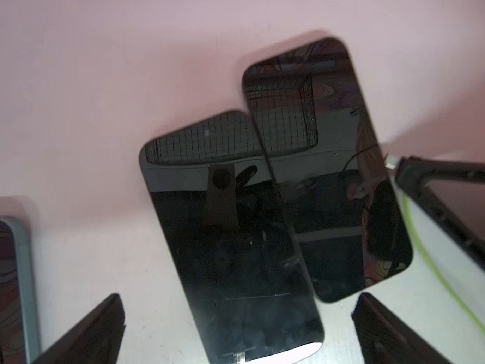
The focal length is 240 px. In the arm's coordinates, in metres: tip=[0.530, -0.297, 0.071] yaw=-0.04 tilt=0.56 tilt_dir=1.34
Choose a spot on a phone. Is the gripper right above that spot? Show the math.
Phone: at (237, 261)
Going straight down, the gripper lands at: (228, 271)
Gap right in the picture ≈ 0.006 m
Gap up in the picture ≈ 0.005 m
Picture right, in the arm's axes = (cos(yaw), sin(yaw)) = (cos(-0.04), sin(-0.04)) = (0.999, -0.040)
Picture up, in the arm's axes = (-sin(yaw), cos(yaw)) = (0.040, 0.999)
Move = gap right · picture right + gap up · picture up = 0.006 · (0.999, -0.040) + 0.005 · (0.040, 0.999) = (0.006, 0.005) m
Target = tip + move = (0.530, -0.297) + (0.006, 0.005) = (0.536, -0.292) m
Length of the move = √(0.006² + 0.005²) = 0.008 m
Lined up (within 0.02 m)? 0.008 < 0.02, so yes
